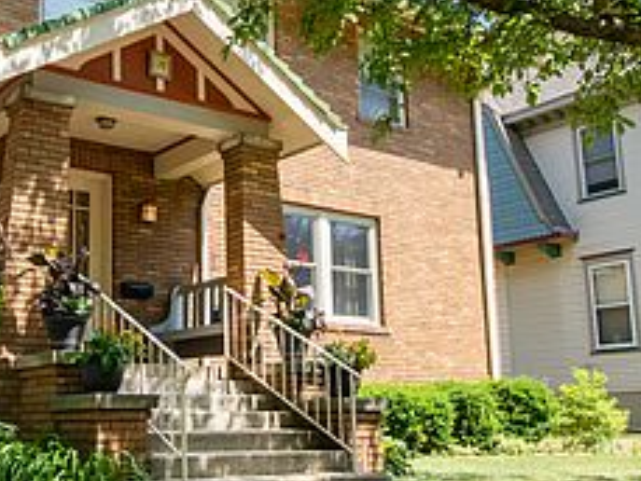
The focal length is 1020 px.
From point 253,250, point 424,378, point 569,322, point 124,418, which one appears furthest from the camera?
point 569,322

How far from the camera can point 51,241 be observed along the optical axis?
9260 mm

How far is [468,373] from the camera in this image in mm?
17285

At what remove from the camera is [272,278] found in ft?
36.4

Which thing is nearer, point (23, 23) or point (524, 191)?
point (23, 23)

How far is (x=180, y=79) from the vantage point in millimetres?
10532

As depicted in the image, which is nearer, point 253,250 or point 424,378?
point 253,250

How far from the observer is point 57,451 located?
816cm

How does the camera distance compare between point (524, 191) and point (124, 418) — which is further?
point (524, 191)

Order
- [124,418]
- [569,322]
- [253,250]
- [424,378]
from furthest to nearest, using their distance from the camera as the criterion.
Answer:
1. [569,322]
2. [424,378]
3. [253,250]
4. [124,418]

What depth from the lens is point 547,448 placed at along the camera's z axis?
51.7 feet

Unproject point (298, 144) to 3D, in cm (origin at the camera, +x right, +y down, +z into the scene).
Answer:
(-28, -109, 1156)

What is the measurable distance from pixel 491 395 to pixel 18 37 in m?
9.59

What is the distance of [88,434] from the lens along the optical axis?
8.32 metres

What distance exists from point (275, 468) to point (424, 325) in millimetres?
7663

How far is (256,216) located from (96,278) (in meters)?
2.25

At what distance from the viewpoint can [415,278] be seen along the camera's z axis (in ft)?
55.1

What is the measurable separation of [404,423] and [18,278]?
708 cm

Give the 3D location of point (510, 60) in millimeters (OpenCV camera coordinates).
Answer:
(1223, -1205, 6992)

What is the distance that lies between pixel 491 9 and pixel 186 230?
289 inches

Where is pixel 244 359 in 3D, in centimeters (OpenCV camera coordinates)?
(-80, 120, 1061)

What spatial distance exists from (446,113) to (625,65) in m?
11.2

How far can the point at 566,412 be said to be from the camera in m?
16.1
